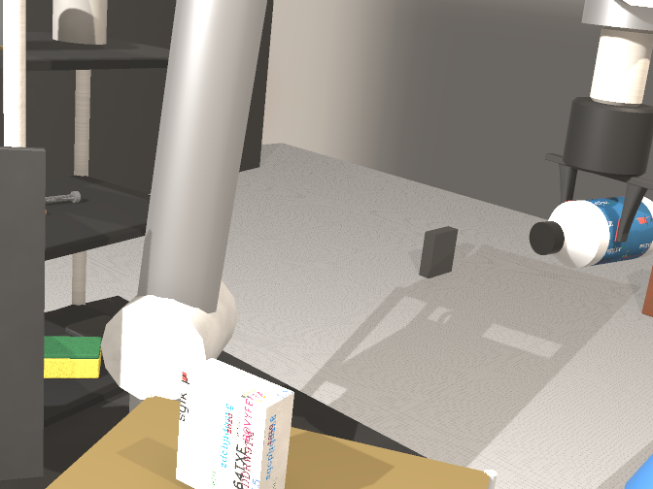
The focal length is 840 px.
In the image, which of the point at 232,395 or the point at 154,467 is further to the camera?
the point at 154,467

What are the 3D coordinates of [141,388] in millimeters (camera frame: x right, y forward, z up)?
(-182, 840, -142)

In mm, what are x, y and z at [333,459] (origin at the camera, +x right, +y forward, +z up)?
(6, 642, -164)

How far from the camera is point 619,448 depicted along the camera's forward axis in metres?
2.687

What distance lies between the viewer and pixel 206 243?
81.6 centimetres

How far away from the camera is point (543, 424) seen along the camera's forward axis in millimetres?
2795

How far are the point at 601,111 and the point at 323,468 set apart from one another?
381 mm

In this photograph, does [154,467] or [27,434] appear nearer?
[154,467]

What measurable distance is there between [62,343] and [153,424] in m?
0.528

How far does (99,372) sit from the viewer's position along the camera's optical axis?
45.30 inches

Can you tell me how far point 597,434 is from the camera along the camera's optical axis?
2.766 meters

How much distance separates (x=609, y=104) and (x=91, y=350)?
2.428 ft

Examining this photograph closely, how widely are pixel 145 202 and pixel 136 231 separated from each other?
135 millimetres

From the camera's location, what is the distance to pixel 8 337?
2.461 ft

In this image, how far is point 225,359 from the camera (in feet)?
4.114

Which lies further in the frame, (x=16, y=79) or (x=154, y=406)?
(x=16, y=79)

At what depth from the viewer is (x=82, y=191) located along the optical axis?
1220 mm
